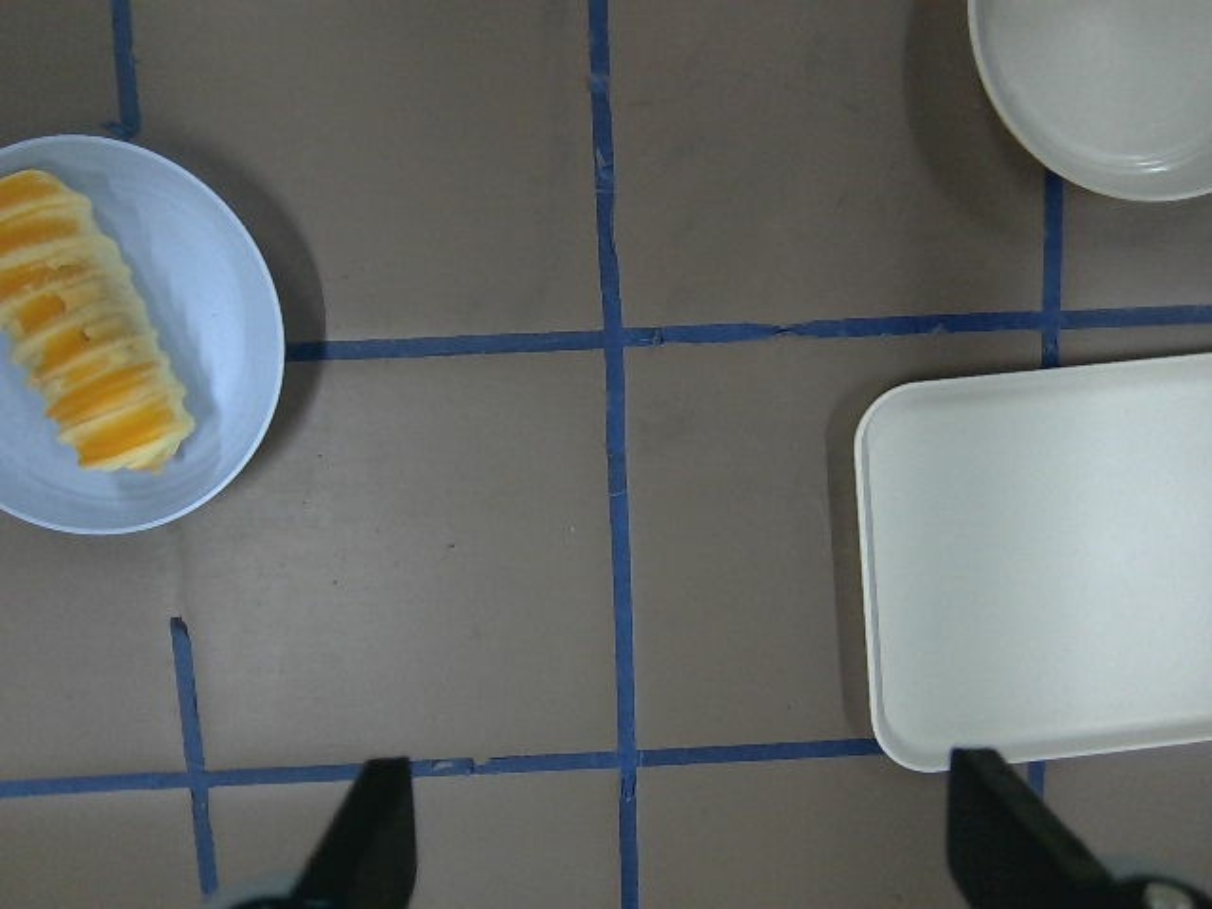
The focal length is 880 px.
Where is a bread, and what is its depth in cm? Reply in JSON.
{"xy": [86, 322], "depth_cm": 42.6}
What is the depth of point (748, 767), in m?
0.51
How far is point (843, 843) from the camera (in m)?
0.52
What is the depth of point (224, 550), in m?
0.49
